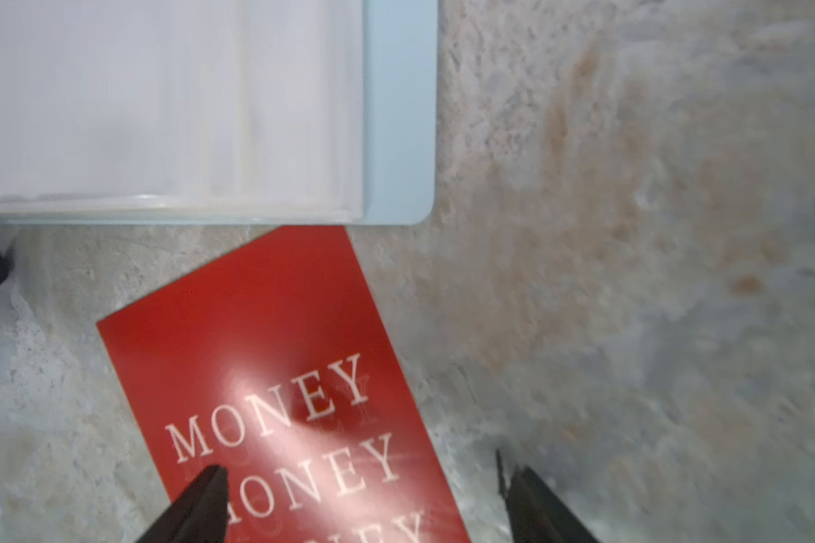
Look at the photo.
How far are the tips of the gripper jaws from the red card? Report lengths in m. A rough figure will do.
Close to 0.05 meters.
